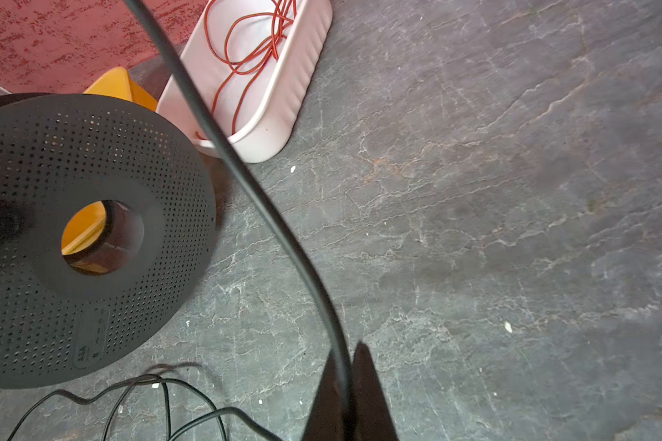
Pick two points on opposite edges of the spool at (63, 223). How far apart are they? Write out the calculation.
Actual span: about 19.2 cm
Edges: (63, 94), (63, 382)
Span in pixels = 382 - 94 = 288 px
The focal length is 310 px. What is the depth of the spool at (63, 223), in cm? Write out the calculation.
Depth = focal length * actual span / span in pixels = 310 * 19.2 / 288 = 20.7 cm
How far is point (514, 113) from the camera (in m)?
0.26
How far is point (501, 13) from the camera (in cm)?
29.7
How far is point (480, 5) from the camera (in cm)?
31.0
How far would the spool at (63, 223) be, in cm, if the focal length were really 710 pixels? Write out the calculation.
Depth = focal length * actual span / span in pixels = 710 * 19.2 / 288 = 47.3 cm
